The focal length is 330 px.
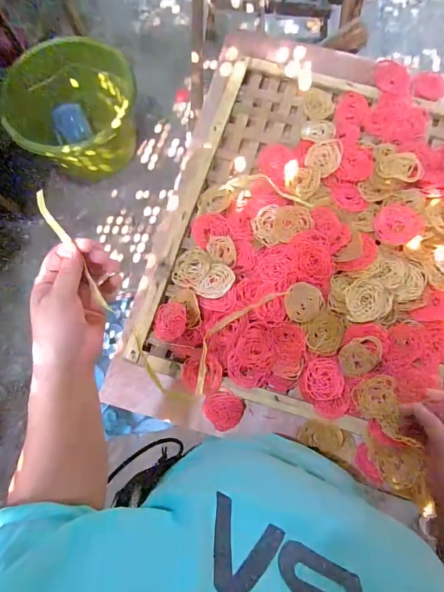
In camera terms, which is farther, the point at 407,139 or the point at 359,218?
the point at 407,139

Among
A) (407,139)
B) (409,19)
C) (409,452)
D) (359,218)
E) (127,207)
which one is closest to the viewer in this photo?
(409,452)

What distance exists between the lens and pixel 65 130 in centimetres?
141.3

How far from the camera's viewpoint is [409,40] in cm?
163.6

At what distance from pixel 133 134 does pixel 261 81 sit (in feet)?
3.058

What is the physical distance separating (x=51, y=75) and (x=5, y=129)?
0.277 meters

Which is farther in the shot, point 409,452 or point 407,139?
point 407,139

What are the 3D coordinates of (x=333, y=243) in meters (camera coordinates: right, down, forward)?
(0.176, -0.082, 0.523)

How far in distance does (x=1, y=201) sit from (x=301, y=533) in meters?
1.467

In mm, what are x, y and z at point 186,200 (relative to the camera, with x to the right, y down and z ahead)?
(-63, -169, 594)

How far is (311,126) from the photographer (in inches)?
24.42

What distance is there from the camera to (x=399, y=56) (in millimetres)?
1579

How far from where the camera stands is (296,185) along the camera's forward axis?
0.574m

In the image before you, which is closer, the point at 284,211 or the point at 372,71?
the point at 284,211

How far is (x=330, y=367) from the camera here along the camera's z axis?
0.499 metres

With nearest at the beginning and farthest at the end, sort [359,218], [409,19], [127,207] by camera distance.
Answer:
[359,218] < [127,207] < [409,19]

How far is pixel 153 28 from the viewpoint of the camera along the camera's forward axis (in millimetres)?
1684

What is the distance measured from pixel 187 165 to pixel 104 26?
1396 millimetres

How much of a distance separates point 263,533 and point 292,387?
281 mm

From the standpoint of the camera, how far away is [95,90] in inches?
55.42

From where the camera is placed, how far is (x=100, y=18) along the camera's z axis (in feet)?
4.934

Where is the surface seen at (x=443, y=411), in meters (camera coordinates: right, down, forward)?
(0.264, 0.138, 0.385)

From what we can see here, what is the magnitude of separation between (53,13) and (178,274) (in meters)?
1.554
